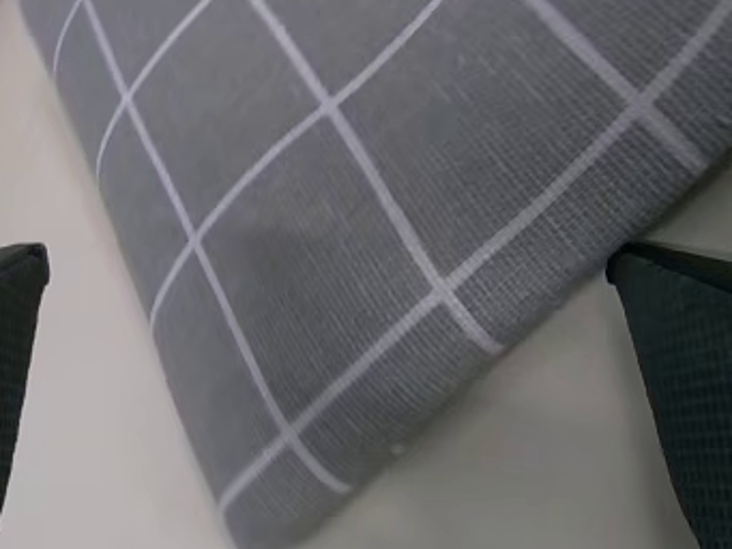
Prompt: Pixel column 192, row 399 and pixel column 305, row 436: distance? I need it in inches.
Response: That's roughly 1.2 in.

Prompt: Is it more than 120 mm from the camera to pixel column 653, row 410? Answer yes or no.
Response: No.

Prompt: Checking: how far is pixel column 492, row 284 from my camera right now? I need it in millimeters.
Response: Its depth is about 110 mm.

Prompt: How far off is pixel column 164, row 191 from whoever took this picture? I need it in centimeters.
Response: Pixel column 164, row 191 sits about 15.6 cm away.

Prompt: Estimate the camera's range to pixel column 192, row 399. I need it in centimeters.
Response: 14.7 cm.

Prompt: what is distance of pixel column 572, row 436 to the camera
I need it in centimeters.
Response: Depth: 10.5 cm.

